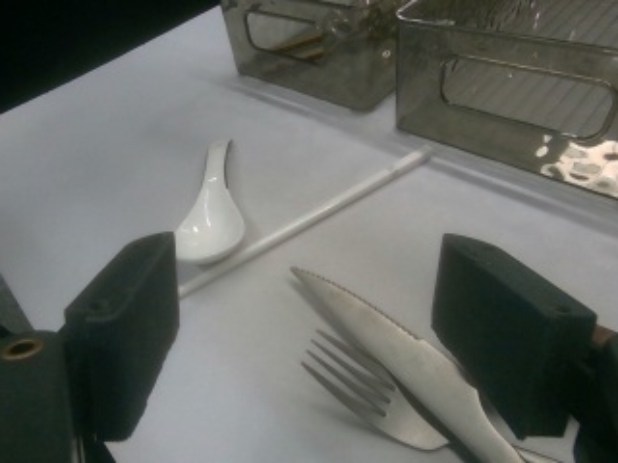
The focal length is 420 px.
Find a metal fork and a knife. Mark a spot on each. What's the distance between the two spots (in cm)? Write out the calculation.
Metal fork: pixel (381, 404), depth ≈ 16.8 cm
Knife: pixel (412, 359), depth ≈ 17.2 cm
Offset in the image plane ≈ 2.2 cm
Depth offset = 17.2 − 16.8 = 0.4 cm
Distance = √(offset in the image plane² + depth offset²) = √(2.2² + 0.4²) = 2.2 cm
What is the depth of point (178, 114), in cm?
36.1
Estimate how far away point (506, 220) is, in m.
0.22
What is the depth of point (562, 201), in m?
0.23
